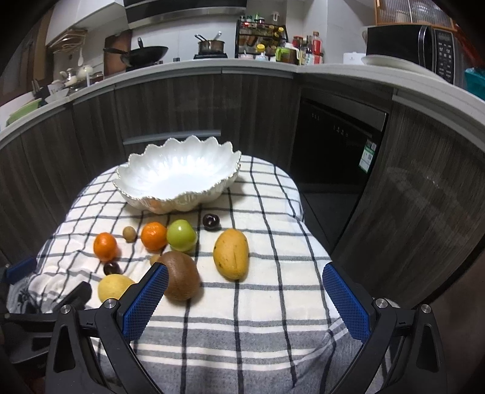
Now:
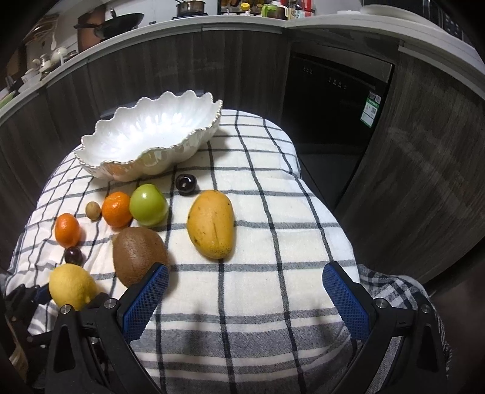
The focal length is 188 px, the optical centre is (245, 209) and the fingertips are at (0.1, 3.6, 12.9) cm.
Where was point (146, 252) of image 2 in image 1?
[185, 269]
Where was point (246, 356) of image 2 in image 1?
[252, 350]
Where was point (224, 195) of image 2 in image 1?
[241, 233]
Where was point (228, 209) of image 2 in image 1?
[245, 244]
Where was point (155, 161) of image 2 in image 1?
[188, 201]
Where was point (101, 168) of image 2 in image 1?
[141, 200]
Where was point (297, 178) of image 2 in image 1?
[299, 220]
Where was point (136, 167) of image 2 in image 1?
[171, 204]
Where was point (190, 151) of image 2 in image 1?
[215, 195]
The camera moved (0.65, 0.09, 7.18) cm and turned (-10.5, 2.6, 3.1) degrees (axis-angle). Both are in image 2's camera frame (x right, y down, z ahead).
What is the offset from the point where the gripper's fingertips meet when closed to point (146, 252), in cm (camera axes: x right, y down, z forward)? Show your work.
Same point in image 1: (185, 269)
Lens distortion: too large to triangulate
Depth: about 14.0 cm
Right of the camera: about -8.4 cm
Down from the camera: about 3.7 cm
Offset = (right, down, depth) - fingertips = (-8.4, 3.7, 14.0) - (0.1, 3.6, 12.9) = (-8.5, 0.1, 1.1) cm
Would the fingertips close on that exact spot? no
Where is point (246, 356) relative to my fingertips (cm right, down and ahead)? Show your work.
Same point in image 1: (252, 350)
Lens distortion: significant, but it mostly cancels in the depth
With the camera's turn undone = (252, 350) rotated by (10.5, -2.6, -3.1) degrees = (249, 302)
Disparity in y = 302 - 356 = -54 px
Pixels from centre = 302 - 209 = 93 px
Depth = (focal length * move down - pixels from centre * move ahead) / disparity = (188 * 0.09 - 93 * 7.18) / (-54) = (16.92 - 667.74) / (-54) = -650.82 / (-54) = 12.1 cm
Right of the camera: about 0.1 cm
Down from the camera: about 12.3 cm
Offset = (right, down, depth) - fingertips = (0.1, 12.3, 12.1) - (0.1, 3.6, 12.9) = (0.0, 8.7, -0.8) cm
Would the fingertips close on that exact spot? no
